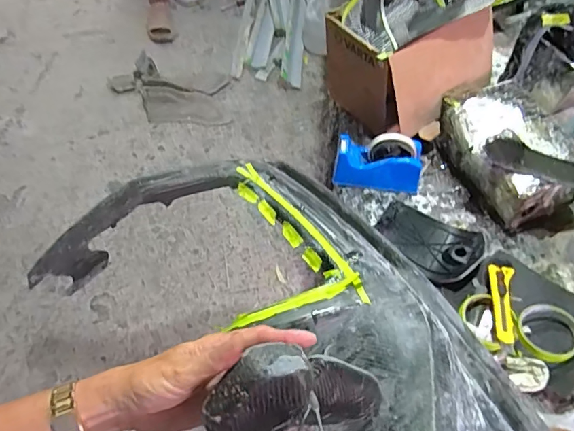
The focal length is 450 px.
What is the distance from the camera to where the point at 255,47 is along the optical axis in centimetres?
226.9

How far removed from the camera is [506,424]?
1.656ft

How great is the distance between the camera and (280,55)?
86.39 inches

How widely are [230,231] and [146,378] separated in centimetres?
138.2

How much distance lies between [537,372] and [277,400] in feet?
1.608

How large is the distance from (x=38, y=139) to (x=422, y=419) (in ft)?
6.610

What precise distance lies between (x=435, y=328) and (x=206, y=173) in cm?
44.3

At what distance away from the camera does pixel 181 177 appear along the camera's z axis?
77.1cm

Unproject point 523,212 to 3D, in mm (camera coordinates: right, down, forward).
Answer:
(409, -5, 762)

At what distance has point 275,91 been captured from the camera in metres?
2.092

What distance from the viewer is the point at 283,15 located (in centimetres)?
233.1

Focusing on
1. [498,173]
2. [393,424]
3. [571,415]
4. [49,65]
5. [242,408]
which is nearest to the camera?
[242,408]

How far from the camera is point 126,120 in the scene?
205.6 centimetres

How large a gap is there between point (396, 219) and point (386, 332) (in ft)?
0.982

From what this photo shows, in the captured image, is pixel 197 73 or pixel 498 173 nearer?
pixel 498 173

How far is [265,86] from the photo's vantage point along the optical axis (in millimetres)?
2130

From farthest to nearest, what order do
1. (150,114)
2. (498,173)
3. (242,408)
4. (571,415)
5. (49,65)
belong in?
(49,65), (150,114), (498,173), (571,415), (242,408)

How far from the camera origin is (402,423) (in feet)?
1.574

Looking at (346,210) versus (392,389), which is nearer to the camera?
(392,389)

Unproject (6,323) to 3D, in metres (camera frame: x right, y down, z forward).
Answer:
(-0.926, 0.359, 1.541)

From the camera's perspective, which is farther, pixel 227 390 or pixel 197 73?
pixel 197 73

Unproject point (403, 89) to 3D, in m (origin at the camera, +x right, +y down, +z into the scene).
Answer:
(0.211, -0.229, 0.808)

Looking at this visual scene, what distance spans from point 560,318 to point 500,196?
0.219 meters
